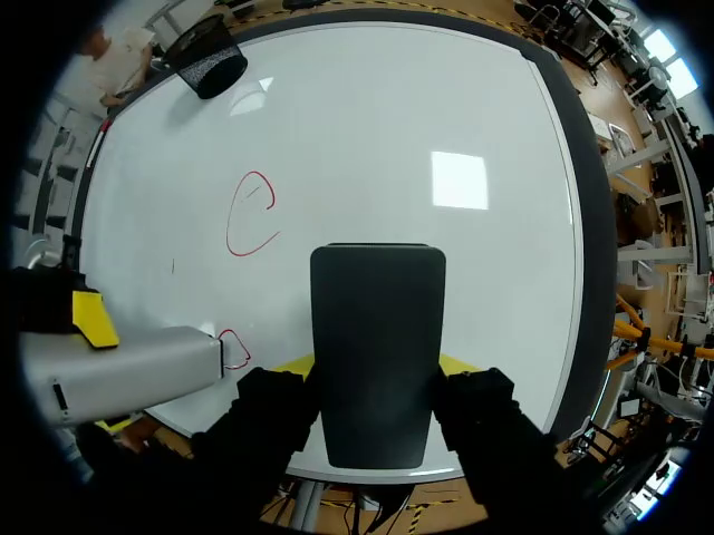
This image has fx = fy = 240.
1. Point x=452, y=334 is how far from the camera?
Approx. 18.6 centimeters.
2. Quick check: how far is point x=452, y=334 from point x=480, y=91?
Approx. 25.9 centimeters.
3. Estimate how far from the lens point x=480, y=91 is.
Approx. 18.6 centimeters.
4. So how far away from us is point x=537, y=372 in this picture?
Approx. 18.4 centimeters.
